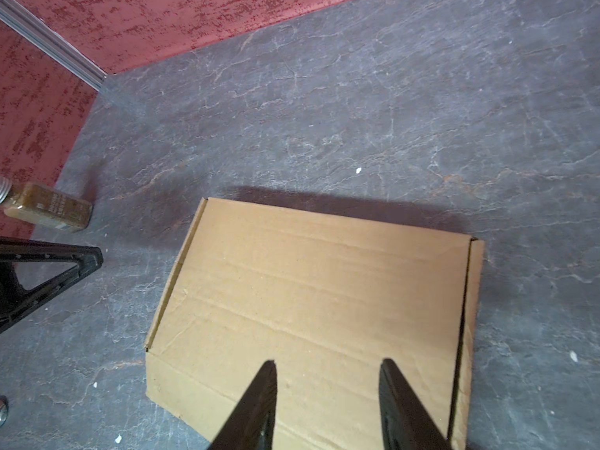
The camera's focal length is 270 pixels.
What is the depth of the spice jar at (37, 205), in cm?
40.5
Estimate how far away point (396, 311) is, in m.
0.20
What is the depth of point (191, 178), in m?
0.41
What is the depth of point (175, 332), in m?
0.26
